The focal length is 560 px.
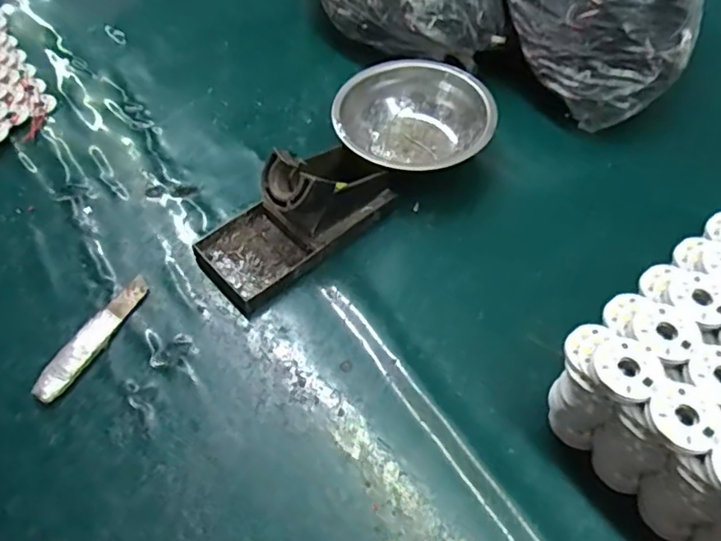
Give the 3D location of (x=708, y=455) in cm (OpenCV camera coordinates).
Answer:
(15.3, 8.1, 25.7)

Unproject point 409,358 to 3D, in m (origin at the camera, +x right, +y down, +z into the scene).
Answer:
(0.032, 0.058, 0.371)

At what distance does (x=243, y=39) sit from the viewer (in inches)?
23.09

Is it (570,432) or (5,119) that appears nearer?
(570,432)

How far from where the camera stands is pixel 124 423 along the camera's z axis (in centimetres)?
34.1

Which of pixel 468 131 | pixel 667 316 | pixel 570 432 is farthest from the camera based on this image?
pixel 468 131

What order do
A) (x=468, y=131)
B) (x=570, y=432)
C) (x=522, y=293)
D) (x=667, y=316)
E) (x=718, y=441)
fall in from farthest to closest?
(x=468, y=131) → (x=522, y=293) → (x=570, y=432) → (x=667, y=316) → (x=718, y=441)

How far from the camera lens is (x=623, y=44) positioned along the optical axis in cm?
45.1

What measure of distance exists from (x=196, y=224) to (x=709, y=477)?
0.357 meters

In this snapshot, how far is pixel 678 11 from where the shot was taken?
45.1 cm

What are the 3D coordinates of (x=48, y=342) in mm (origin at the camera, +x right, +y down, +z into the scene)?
(-213, 49, 370)

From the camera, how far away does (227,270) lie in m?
0.404

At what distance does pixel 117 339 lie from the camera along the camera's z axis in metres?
0.373

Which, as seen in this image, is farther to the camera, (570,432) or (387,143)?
(387,143)

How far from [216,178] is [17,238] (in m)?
0.160

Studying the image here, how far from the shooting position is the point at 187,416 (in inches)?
13.63

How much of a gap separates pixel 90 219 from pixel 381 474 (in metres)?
0.297

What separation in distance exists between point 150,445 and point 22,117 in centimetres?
33.9

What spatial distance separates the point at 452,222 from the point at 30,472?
0.334m

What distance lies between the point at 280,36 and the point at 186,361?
0.387 metres

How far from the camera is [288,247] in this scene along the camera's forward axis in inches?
16.57

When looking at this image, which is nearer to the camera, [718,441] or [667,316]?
[718,441]

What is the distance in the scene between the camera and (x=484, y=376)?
1.208 feet
